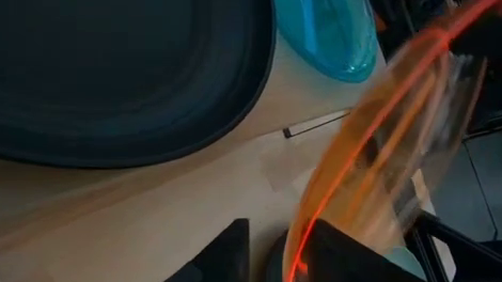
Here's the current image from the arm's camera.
- In gripper-forward terms, how far away is the translucent blue plate at (325, 13) from the tips? Use a full sentence.
- The approach depth from the fingertips to the translucent blue plate at (325, 13) is about 0.202 metres.
- From the wrist camera, does the translucent blue plate at (325, 13) show up left or right of the gripper? Use a full sentence.
- With respect to the fingers, the translucent blue plate at (325, 13) is located on the right.
- The black plate at (73, 73): how far in front of the fingers, along the direction the hand points? Use a full sentence.
- Along where the gripper points, the separation between its tips and the black plate at (73, 73) is 0.024 metres.
- Where is the black plate at (73, 73) left-right relative to the gripper fingers, and how far? Use a full sentence.
- The lateral move that lines the hand up with the black plate at (73, 73) is 0.070 metres to the left.
